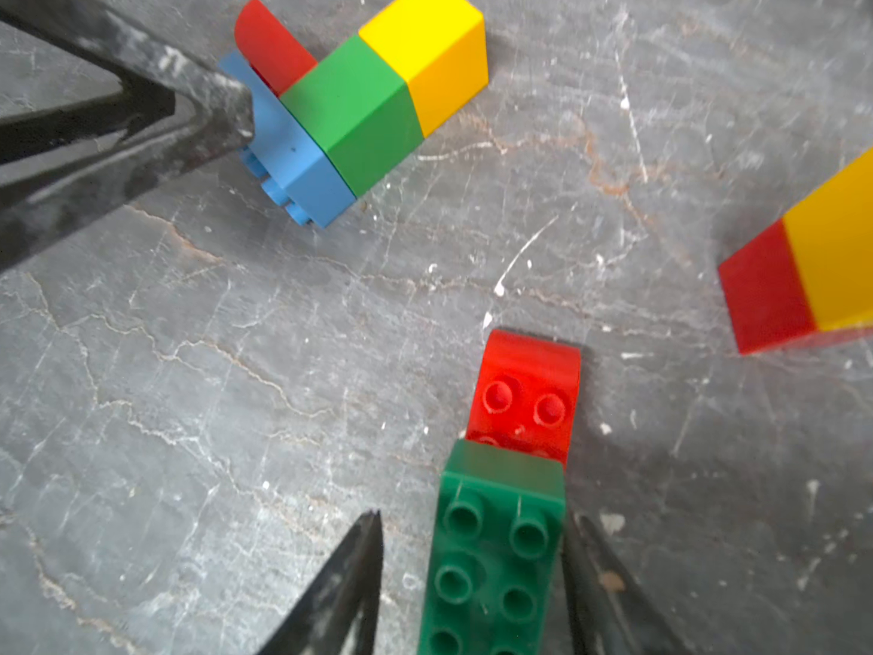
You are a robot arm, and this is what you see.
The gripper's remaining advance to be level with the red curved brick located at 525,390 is 1.5 inches.
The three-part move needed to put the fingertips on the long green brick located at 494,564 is 0.1 inches to the right, 0.2 inches down and 0.2 inches back.
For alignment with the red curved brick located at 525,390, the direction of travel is right.
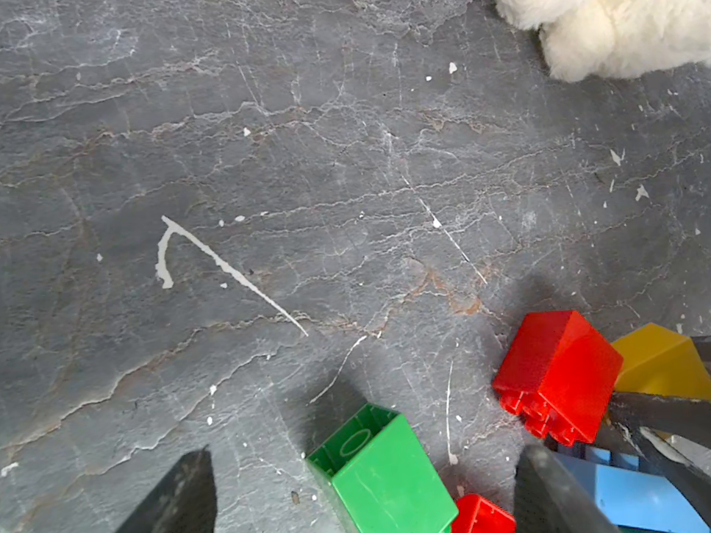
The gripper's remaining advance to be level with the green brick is 1.7 inches.
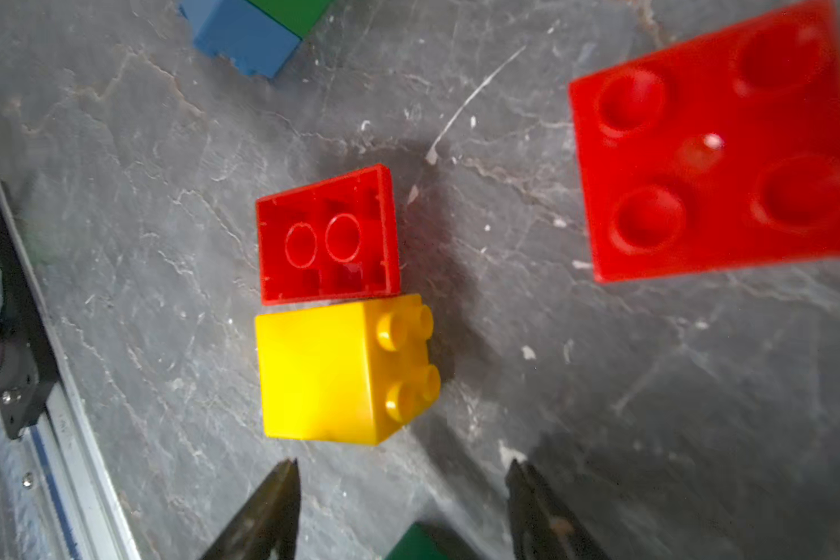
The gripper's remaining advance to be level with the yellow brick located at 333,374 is 0.4 inches.
